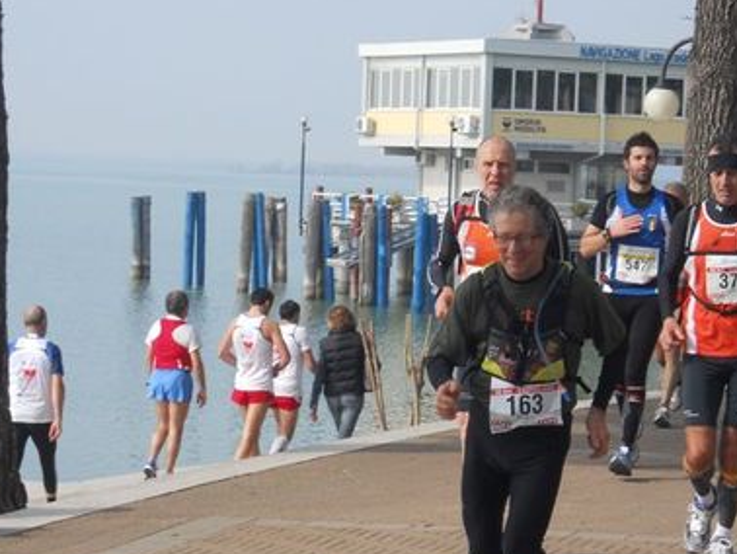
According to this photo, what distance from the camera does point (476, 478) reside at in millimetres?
7557

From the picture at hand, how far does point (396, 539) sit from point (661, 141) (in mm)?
65572

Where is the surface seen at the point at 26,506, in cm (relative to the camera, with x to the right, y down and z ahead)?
(-223, 149, 1351)

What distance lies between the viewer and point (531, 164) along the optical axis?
7518 cm

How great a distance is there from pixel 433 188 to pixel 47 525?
2582 inches

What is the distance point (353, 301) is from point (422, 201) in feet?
14.0

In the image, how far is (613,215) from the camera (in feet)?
41.2

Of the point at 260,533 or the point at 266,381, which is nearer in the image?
the point at 260,533

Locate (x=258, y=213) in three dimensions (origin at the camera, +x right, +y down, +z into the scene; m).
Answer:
(-3.63, -2.09, 68.40)

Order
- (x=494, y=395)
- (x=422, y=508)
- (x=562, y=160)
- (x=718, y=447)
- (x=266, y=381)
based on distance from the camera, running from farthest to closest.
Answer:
(x=562, y=160) → (x=266, y=381) → (x=422, y=508) → (x=718, y=447) → (x=494, y=395)

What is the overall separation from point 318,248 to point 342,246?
5.28 metres

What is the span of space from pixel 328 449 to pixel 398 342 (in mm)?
36231

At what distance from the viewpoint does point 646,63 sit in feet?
251

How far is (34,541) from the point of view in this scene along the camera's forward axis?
423 inches

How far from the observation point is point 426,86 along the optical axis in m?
76.8

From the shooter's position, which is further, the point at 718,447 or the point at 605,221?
the point at 605,221

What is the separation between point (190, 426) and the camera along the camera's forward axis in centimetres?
2957

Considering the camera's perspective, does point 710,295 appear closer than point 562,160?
Yes

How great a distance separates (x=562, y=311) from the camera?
7.58m

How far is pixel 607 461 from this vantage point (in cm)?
1396

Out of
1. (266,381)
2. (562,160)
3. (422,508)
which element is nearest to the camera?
(422,508)

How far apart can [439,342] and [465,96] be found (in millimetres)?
67950

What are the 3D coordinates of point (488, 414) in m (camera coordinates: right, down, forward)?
(0.44, 0.50, 7.50)
